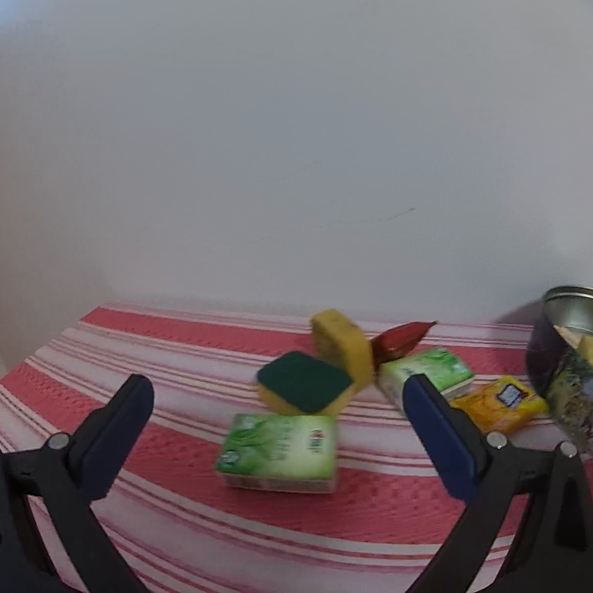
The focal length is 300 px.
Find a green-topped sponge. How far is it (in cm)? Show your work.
Pixel: (298, 383)
Endpoints: (258, 383), (353, 383)
Size in pixels = 353 - 258 = 95 px
Physical size ≈ 7.5 cm
Distance from the camera = focal length · physical size / size in pixels = 300 · 7.5 / 95 = 23.7 cm
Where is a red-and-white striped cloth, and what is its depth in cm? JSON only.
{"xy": [191, 534], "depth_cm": 12.9}
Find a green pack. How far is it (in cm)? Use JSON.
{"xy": [273, 452], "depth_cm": 16.1}
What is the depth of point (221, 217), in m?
0.37
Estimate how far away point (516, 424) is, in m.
0.16
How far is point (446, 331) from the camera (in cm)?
31.7
